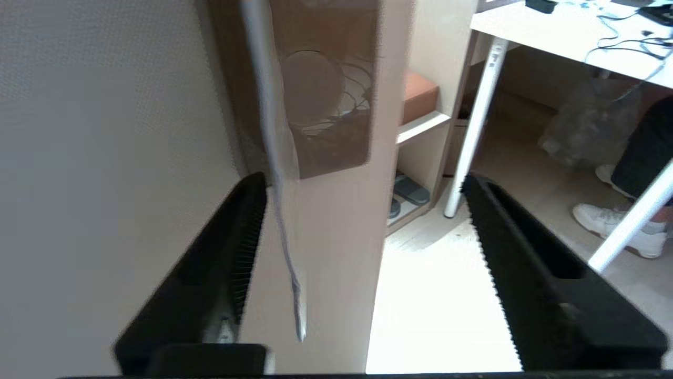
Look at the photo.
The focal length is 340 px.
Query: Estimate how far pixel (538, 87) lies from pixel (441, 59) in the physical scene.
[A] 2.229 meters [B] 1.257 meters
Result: B
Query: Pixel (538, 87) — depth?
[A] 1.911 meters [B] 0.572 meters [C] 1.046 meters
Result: A
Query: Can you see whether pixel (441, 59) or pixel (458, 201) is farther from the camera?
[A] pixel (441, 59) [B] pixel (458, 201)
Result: B
